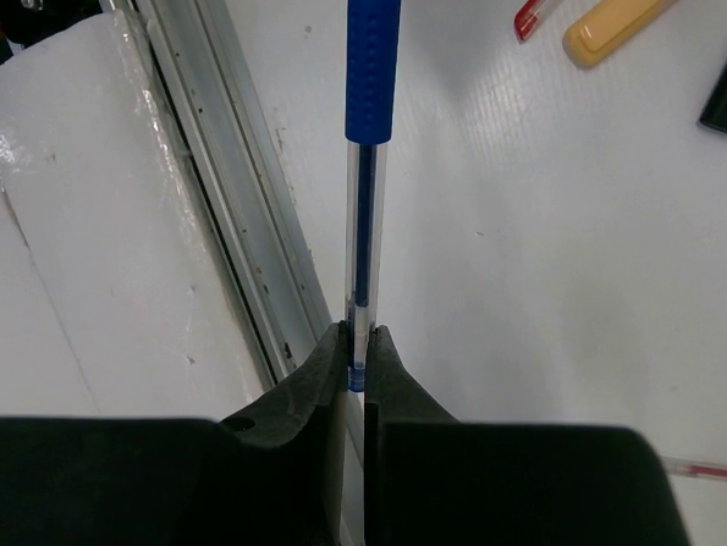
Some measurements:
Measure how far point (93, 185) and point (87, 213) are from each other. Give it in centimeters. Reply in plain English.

approx 2.1 cm

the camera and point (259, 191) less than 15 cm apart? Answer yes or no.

no

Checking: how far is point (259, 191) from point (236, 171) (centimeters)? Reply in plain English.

Close to 2.3 cm.

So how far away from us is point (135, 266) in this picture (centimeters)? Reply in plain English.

The camera is 34.6 cm from point (135, 266).

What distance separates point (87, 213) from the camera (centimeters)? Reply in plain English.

It's roughly 34.6 cm from the lens.

